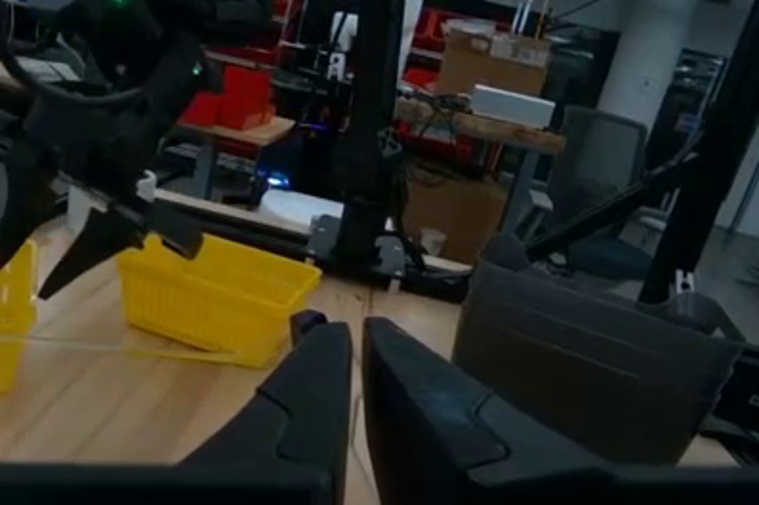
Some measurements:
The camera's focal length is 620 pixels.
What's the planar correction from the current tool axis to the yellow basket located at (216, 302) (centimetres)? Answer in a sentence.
It's 8.5 centimetres to the left and 15.6 centimetres down in the gripper's frame.
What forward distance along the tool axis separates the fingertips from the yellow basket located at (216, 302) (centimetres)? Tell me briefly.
Around 35.0 centimetres to go.
